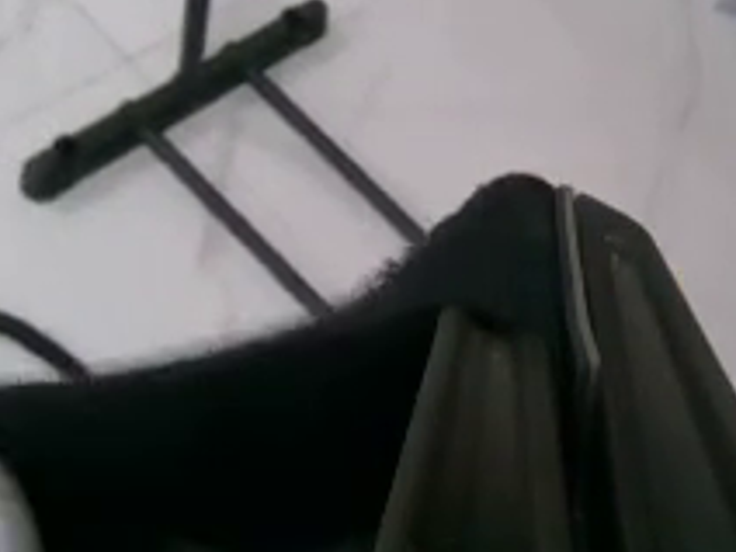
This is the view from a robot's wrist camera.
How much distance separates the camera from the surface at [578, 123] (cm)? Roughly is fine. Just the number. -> 137
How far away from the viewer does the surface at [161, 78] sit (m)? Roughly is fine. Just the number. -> 1.26
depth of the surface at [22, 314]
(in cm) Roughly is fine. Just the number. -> 109
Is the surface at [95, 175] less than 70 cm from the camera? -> Nope
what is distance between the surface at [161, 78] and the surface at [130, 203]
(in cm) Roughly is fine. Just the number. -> 17
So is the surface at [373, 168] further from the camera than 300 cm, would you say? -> Nope
